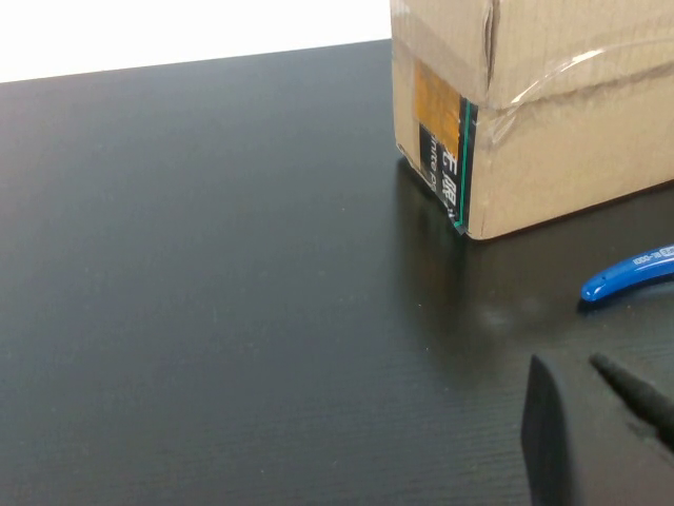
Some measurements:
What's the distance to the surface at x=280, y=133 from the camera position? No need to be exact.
44 cm.
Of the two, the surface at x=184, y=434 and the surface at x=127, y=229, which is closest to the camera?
The surface at x=184, y=434.
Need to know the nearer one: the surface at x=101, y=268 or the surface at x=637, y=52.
The surface at x=637, y=52.
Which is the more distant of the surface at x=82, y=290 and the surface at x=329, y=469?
The surface at x=82, y=290.
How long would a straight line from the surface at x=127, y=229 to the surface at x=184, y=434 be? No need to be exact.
15 cm.
